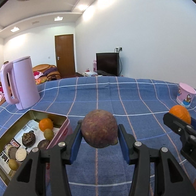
[INFO] point (160, 102) or the pink tin at (60, 132) farther away: Point (160, 102).
[INFO] the bench at (132, 98) distance from lens: 0.351 meters.
[INFO] Euclidean distance the bench at (132, 98) to point (37, 78): 3.218 meters.
[INFO] depth of point (25, 77): 0.281 meters.
[INFO] more distant: point (48, 46) or point (88, 35): Point (48, 46).
[INFO] depth to point (140, 43): 1.095 meters.
[INFO] point (77, 65) depth: 4.004 meters.
[INFO] sensor-to-point (37, 78) distance: 2.614 meters.
